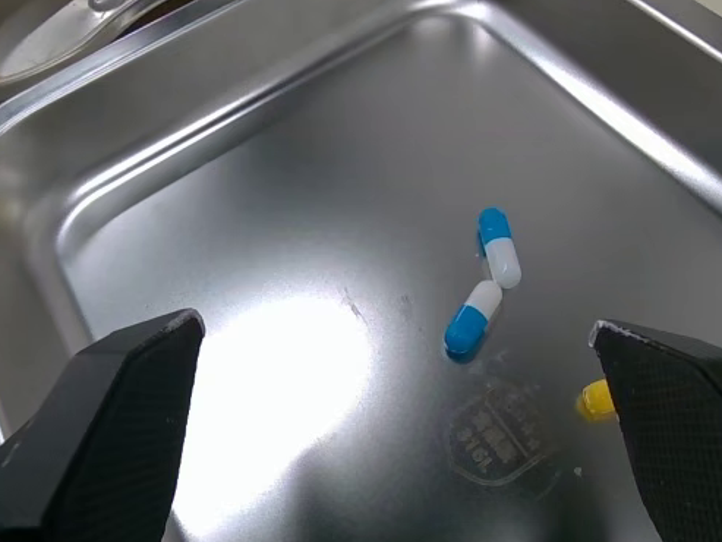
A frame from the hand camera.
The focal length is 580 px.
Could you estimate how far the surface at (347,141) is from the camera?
190 mm
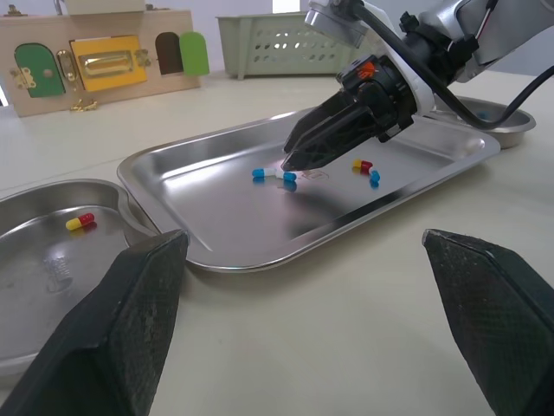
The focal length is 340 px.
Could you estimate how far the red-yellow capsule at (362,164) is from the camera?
306 mm
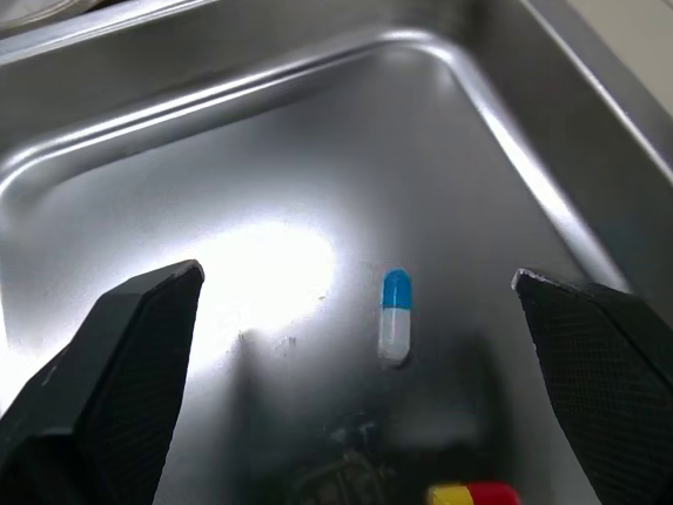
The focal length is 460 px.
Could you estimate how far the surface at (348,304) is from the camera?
128 mm
